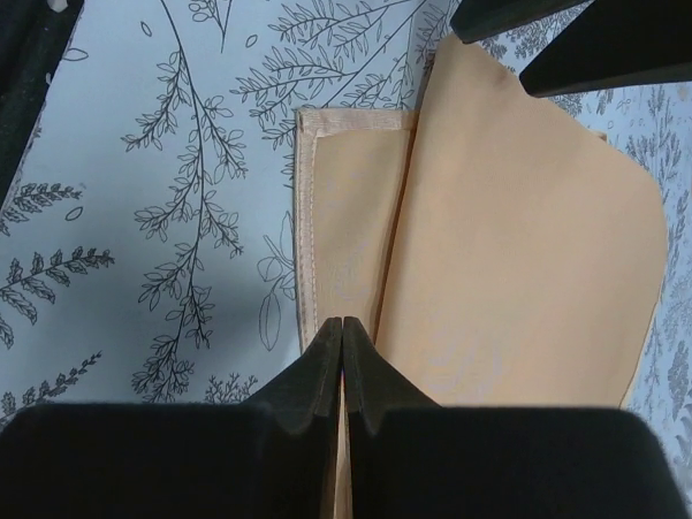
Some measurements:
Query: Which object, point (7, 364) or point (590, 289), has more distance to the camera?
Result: Point (590, 289)
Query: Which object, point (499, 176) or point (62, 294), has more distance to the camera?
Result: Point (499, 176)
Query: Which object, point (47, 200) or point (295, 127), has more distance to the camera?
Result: Point (295, 127)
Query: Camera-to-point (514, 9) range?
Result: 0.140 m
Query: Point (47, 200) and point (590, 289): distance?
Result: 0.293 m
